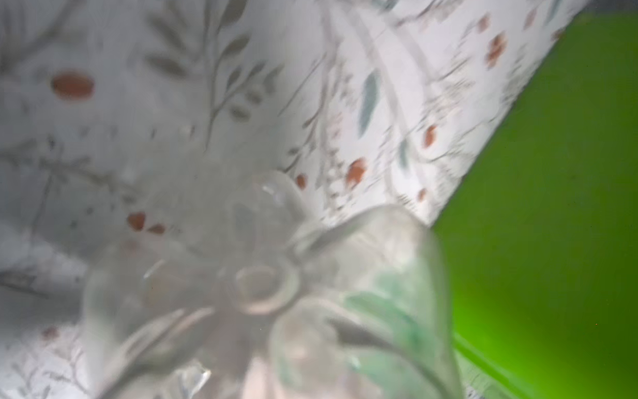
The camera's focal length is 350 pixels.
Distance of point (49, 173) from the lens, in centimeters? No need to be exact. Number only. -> 7
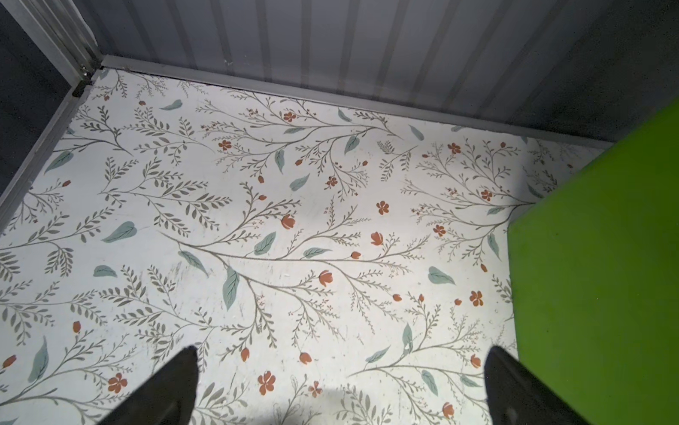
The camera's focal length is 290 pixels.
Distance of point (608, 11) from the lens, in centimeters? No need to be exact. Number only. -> 31
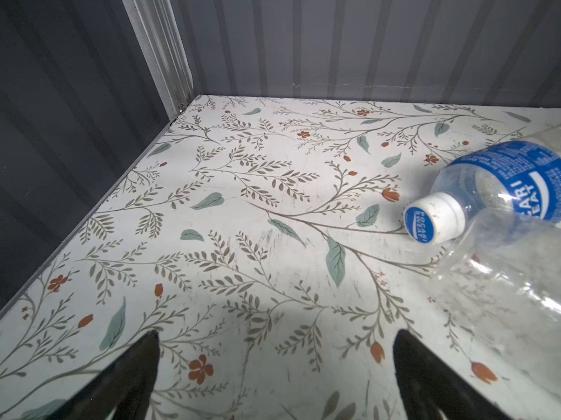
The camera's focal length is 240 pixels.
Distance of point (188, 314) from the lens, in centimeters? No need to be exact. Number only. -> 16
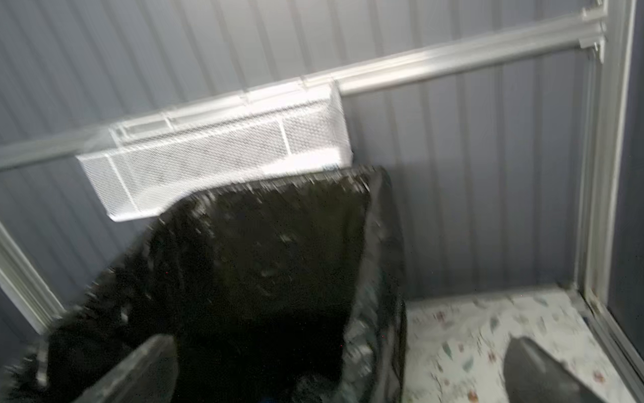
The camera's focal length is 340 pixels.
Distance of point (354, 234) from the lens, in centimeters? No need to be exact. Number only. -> 45
